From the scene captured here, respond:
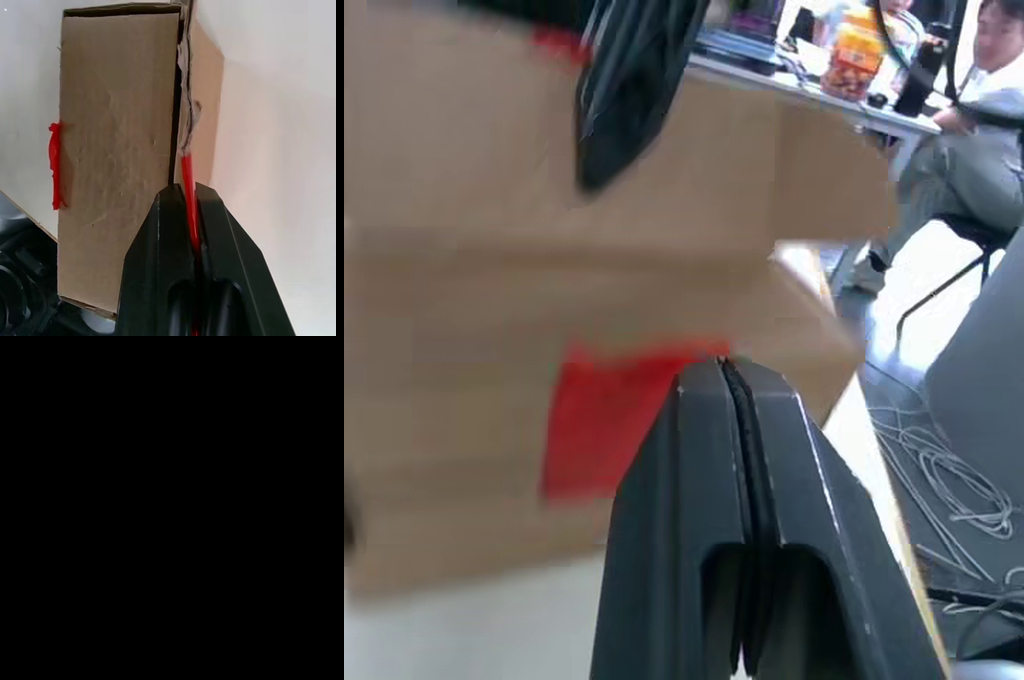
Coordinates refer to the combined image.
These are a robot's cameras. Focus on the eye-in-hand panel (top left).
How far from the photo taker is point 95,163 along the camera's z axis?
11.2 centimetres

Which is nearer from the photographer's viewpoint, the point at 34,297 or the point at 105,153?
the point at 105,153

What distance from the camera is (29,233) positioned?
391mm

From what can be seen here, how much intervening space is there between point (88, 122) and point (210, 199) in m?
0.061

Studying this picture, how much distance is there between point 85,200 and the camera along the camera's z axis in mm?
115

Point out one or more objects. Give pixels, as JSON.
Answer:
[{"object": "red tape strip", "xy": [188, 179]}]

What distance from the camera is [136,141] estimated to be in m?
0.105

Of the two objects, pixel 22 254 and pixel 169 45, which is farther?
pixel 22 254

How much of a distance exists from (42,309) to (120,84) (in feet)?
1.150

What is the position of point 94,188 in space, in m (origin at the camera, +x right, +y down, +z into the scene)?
(-0.030, 0.008, 0.113)

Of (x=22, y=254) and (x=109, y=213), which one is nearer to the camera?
(x=109, y=213)

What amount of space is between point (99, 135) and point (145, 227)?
0.055 meters

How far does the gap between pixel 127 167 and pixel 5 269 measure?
31.5 centimetres

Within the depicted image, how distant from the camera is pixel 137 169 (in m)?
0.105

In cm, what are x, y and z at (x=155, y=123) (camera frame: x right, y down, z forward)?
(-0.5, -1.7, 10.2)

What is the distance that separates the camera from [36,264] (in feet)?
1.171

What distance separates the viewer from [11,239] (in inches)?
14.62

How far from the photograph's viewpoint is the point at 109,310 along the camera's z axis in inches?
4.57
